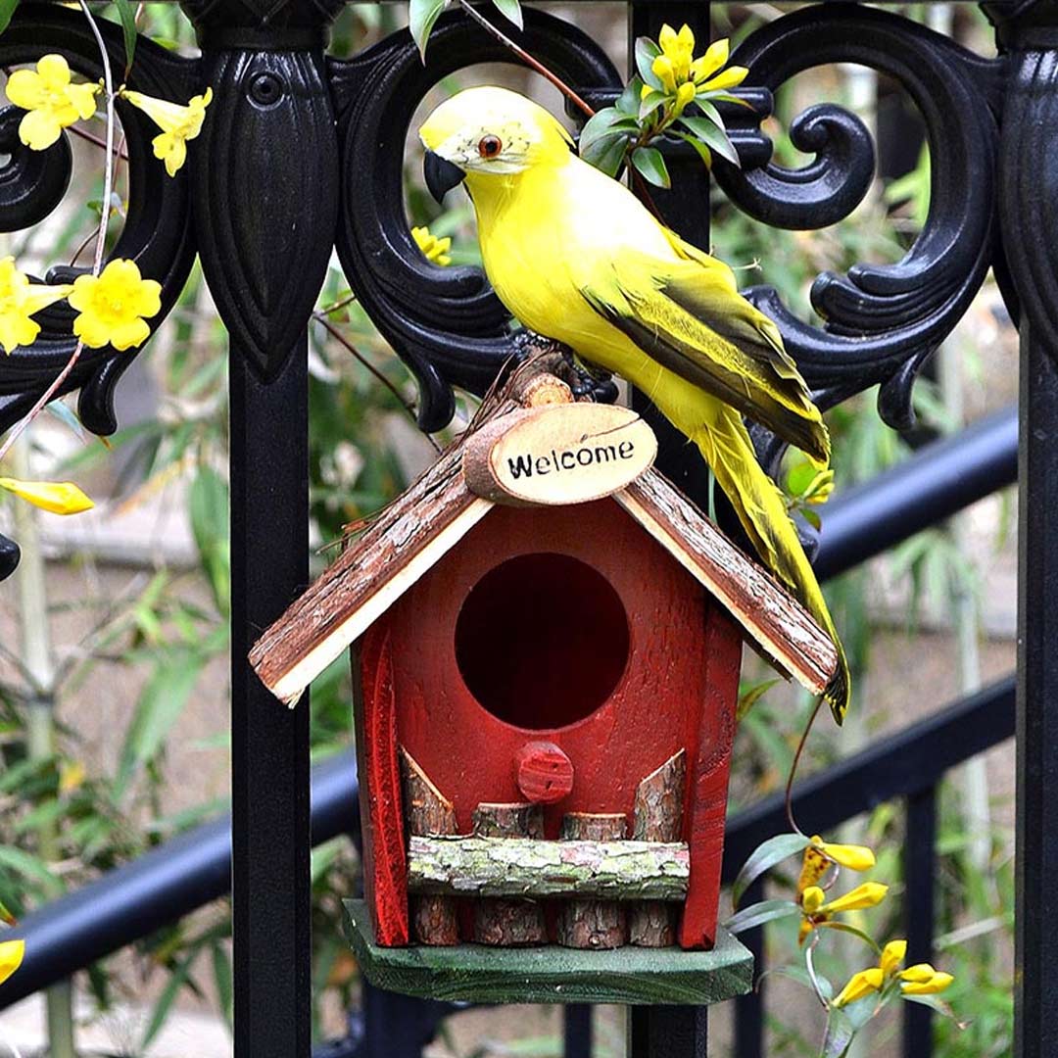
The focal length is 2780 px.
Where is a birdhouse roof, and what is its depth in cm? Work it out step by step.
Pixel: (445, 529)
Edge pixels: (263, 635), (770, 576)
Size in the image = sqrt((770 - 263)**2 + (635 - 576)**2) = 510 px
Real size ~ 17.8 cm
Distance from the camera = focal length * real size / size in the image = 2780 * 17.8 / 510 = 97.0 cm
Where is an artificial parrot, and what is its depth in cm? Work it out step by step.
Pixel: (636, 309)
Edge pixels: (456, 97), (847, 700)
Size in the image = sqrt((847 - 456)**2 + (700 - 97)**2) = 719 px
Real size ~ 24.4 cm
Distance from the camera = focal length * real size / size in the image = 2780 * 24.4 / 719 = 94.3 cm
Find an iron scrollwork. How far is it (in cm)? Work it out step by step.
Pixel: (841, 179)
Edge pixels: (872, 11), (894, 426)
Size in the image = sqrt((894 - 872)**2 + (426 - 11)**2) = 416 px
Real size ~ 15.3 cm
Distance from the camera = focal length * real size / size in the image = 2780 * 15.3 / 416 = 102.2 cm
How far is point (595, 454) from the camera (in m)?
0.934
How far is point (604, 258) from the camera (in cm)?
93.4
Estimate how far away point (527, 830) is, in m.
1.011
